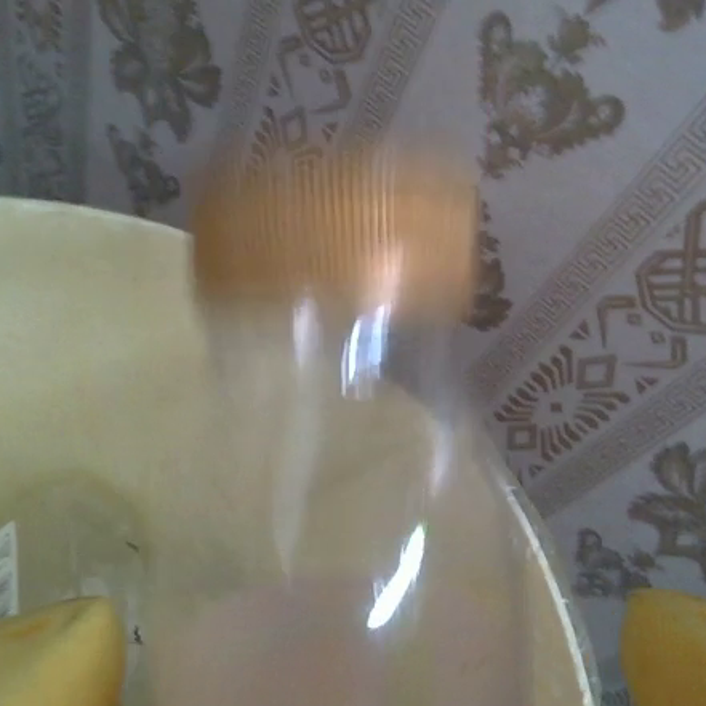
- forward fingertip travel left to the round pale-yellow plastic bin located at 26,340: 0.129 m
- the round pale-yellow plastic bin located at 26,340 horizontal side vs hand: left
